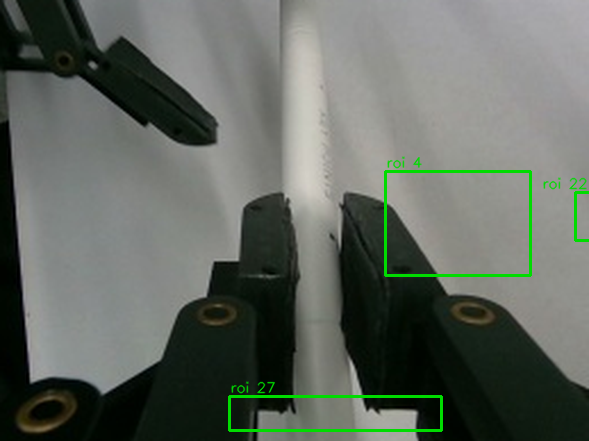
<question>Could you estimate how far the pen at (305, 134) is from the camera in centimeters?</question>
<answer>~10.9 centimeters</answer>
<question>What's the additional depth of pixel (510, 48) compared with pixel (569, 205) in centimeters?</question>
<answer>~2.8 centimeters</answer>
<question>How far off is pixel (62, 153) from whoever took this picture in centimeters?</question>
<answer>~22.0 centimeters</answer>
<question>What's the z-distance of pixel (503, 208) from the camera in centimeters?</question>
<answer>~18.7 centimeters</answer>
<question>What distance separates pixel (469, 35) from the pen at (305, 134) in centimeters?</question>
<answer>~14.6 centimeters</answer>
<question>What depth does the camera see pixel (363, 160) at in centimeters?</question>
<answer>~20.1 centimeters</answer>
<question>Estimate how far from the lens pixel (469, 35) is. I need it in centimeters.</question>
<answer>~21.8 centimeters</answer>
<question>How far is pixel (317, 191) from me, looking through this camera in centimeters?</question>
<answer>~9.9 centimeters</answer>
